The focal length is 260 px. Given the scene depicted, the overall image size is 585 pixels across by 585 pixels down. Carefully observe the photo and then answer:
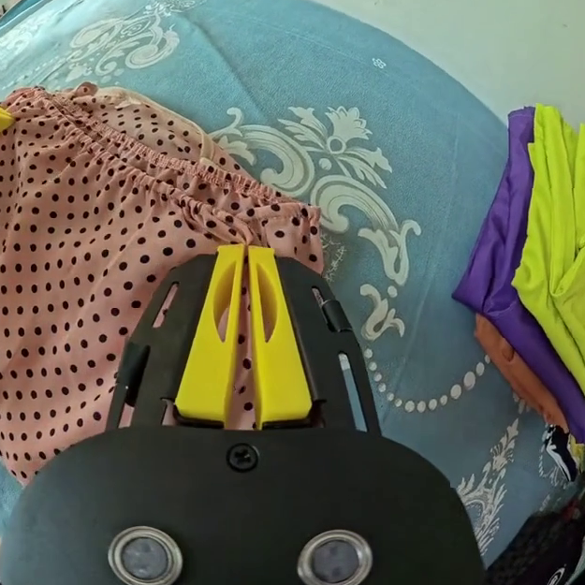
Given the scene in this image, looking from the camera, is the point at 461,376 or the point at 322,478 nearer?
the point at 322,478

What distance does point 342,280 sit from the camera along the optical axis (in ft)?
0.938

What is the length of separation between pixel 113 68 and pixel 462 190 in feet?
1.998

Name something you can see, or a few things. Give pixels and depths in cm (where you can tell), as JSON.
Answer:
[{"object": "blue patterned bed cover", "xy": [372, 80], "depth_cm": 34.3}, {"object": "garment", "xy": [72, 248]}]

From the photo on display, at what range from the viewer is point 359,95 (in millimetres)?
331

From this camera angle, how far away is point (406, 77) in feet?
1.188

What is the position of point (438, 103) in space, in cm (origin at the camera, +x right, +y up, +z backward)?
(28.9, 32.7, -36.6)

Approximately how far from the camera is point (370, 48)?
14.17 inches

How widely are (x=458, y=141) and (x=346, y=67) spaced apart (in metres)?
0.229

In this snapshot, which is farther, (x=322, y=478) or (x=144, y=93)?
(x=144, y=93)

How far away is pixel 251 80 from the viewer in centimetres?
29.9

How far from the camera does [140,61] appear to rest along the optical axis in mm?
273

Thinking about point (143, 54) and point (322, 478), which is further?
point (143, 54)

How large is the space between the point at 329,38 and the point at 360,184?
33.8 cm

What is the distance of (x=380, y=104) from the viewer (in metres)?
0.337

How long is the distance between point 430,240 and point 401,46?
17.88 inches

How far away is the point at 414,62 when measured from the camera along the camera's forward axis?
377 mm

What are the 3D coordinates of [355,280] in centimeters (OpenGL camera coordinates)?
(7.0, 1.2, -28.9)
